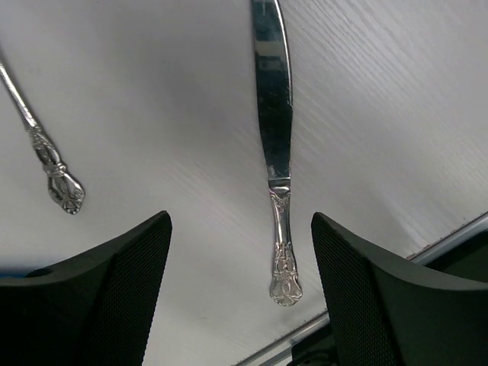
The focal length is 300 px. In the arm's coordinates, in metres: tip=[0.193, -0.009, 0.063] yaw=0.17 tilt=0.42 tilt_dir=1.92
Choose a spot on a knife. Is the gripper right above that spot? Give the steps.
Knife: at (273, 114)
Going straight down, the gripper lands at: (247, 173)
Offset right in the picture ≈ 0.015 m
Offset up in the picture ≈ 0.041 m
Picture right, in the arm's axes = (cos(yaw), sin(yaw)) = (cos(0.17), sin(0.17)) = (0.986, 0.169)
Picture up, in the arm's axes = (-sin(yaw), cos(yaw)) = (-0.169, 0.986)
Move = offset right × picture right + offset up × picture up = 0.015 × (0.986, 0.169) + 0.041 × (-0.169, 0.986) = (0.008, 0.043) m
Goal = tip + move = (0.193, -0.009) + (0.008, 0.043) = (0.201, 0.034) m
Length of the move = √(0.008² + 0.043²) = 0.044 m
Lined up (within 0.02 m)? 0.044 ≥ 0.02, so no
